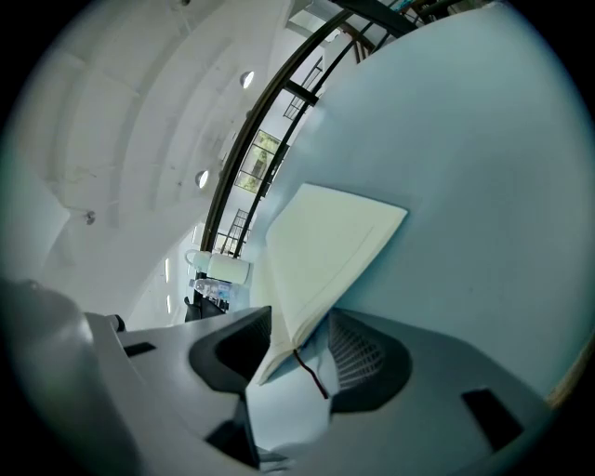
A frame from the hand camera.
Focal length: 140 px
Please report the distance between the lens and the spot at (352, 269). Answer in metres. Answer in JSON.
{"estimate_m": 0.101}
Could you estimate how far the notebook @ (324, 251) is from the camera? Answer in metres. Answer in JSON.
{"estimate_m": 0.136}
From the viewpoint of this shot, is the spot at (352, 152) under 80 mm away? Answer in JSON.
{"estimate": false}
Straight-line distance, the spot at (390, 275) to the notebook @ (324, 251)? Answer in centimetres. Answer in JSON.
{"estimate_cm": 6.6}
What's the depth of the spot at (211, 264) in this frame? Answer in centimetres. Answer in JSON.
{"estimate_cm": 39.0}
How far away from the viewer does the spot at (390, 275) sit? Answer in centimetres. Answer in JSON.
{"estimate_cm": 8.0}
